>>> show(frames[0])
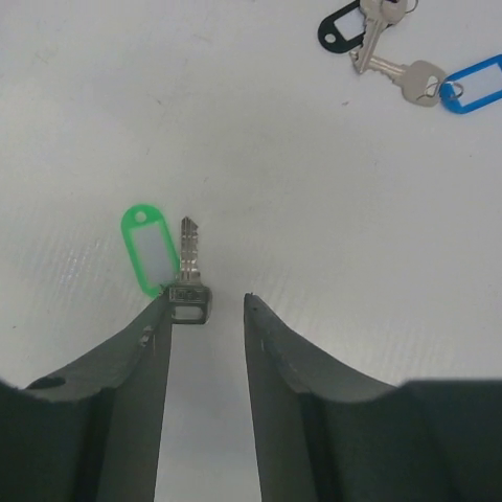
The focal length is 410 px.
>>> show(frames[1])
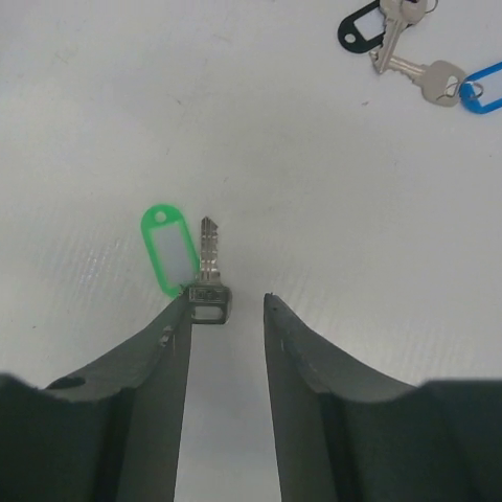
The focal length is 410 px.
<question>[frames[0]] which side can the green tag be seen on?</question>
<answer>Left</answer>
